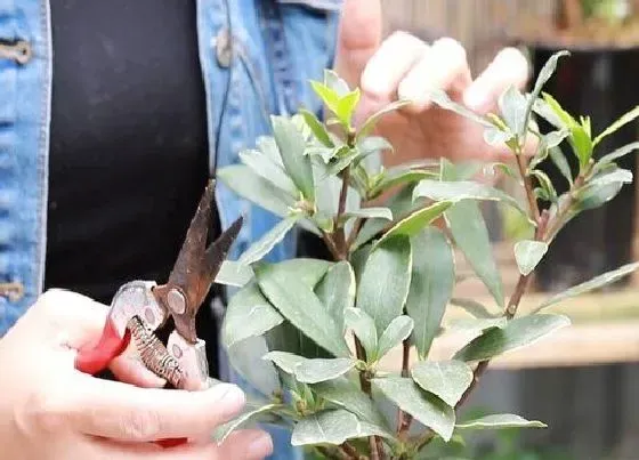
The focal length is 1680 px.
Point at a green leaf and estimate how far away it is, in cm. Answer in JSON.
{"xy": [429, 285], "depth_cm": 79.0}
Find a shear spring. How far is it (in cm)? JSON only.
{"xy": [155, 353], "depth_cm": 75.5}
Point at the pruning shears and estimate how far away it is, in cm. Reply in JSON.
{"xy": [164, 304], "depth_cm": 74.9}
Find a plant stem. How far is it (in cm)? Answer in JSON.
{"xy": [401, 413], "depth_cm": 76.2}
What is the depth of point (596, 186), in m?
0.774
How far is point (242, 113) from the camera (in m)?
1.039
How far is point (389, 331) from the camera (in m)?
0.737
